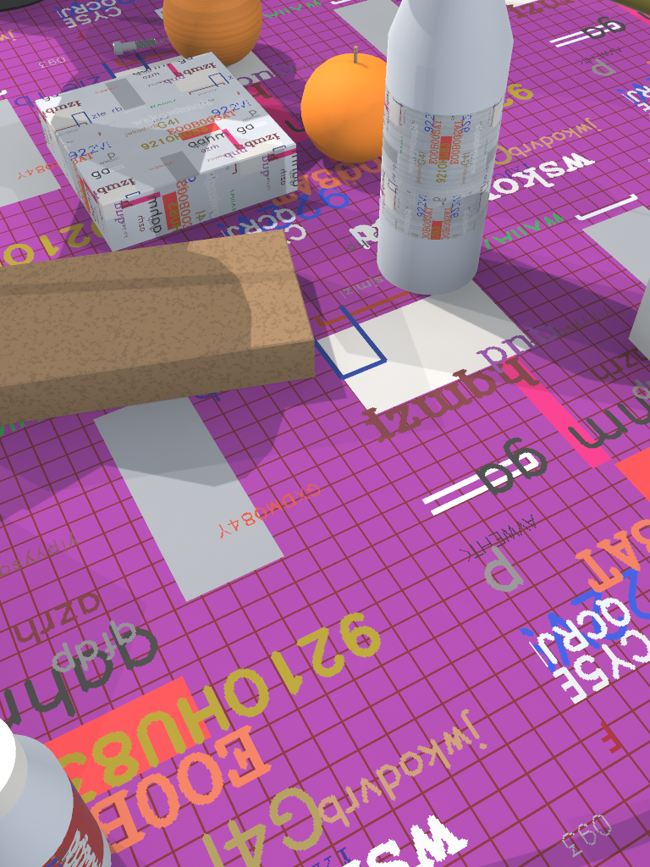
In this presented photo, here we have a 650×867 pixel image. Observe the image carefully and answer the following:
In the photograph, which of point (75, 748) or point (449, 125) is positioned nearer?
point (75, 748)

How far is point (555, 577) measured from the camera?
16.53 inches

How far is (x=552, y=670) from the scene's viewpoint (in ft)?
1.286

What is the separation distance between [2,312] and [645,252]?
0.369 meters

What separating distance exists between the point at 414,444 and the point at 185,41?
36.8cm

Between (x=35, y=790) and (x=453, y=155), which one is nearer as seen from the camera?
(x=35, y=790)

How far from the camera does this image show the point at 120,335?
18.76 inches

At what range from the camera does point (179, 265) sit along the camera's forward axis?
51.0 cm

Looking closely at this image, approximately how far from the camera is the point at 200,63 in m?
0.631

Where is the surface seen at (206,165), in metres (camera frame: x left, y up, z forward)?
(0.071, 0.160, 0.558)

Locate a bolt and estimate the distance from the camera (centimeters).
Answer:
(132, 46), 70.3 centimeters

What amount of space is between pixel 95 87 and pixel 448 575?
404 millimetres

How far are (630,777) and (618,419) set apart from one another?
184 millimetres

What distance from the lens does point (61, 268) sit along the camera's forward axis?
1.670 feet

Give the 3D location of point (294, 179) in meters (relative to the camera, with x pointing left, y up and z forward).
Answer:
(0.020, 0.160, 0.592)

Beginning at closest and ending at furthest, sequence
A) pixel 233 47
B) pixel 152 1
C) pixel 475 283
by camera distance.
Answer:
pixel 475 283, pixel 233 47, pixel 152 1

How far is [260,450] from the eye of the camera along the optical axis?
46.7 centimetres

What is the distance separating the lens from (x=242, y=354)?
47.2cm
